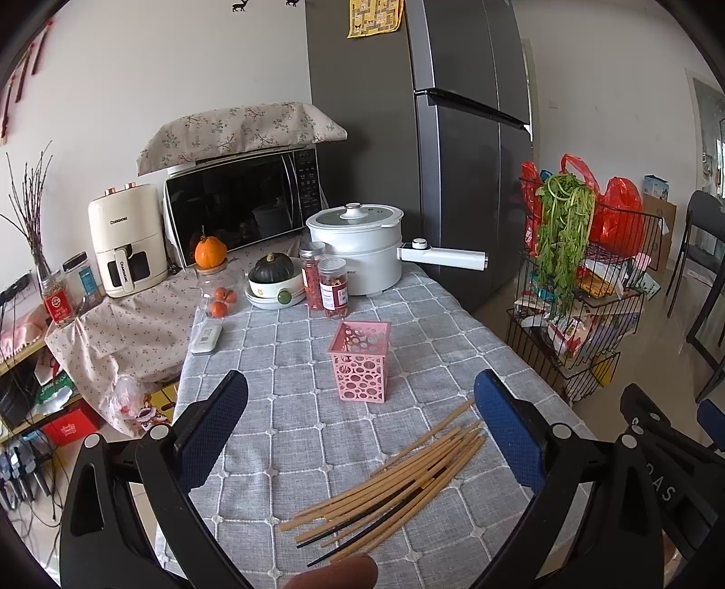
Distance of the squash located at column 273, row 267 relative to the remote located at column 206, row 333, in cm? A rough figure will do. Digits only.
22
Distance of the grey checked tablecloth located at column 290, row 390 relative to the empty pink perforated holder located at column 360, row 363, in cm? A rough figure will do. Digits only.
15
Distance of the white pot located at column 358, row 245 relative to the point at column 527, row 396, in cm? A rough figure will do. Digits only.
44
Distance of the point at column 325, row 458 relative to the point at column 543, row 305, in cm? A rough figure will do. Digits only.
58
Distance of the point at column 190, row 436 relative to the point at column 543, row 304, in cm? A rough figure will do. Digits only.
71
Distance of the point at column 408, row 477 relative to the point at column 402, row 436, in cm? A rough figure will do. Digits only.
7
